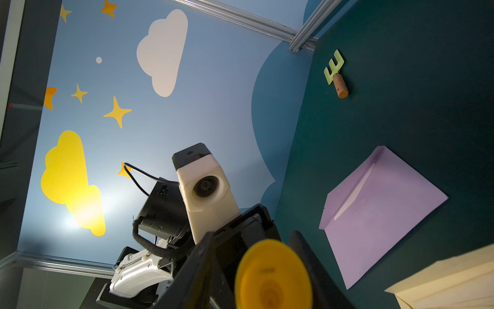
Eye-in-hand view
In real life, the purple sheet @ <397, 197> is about 0.208 m long.
